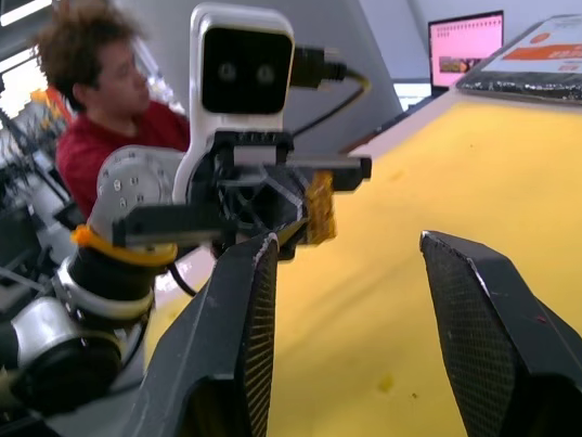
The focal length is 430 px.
<question>What's the distance from my viewpoint to the red shirt at pixel <85, 155> (mm)?</question>
<answer>It's 937 mm away.</answer>
<question>Give me the depth of the spot at <13, 402>. Use mm.</question>
<answer>Looks like 292 mm.</answer>
<question>Give the depth of the spot at <496, 419> relative to the camera. Use mm.</question>
<answer>That's 63 mm.</answer>
<question>I'm checking: the spot at <309, 180> further than 100 mm from the camera?</question>
<answer>Yes.</answer>
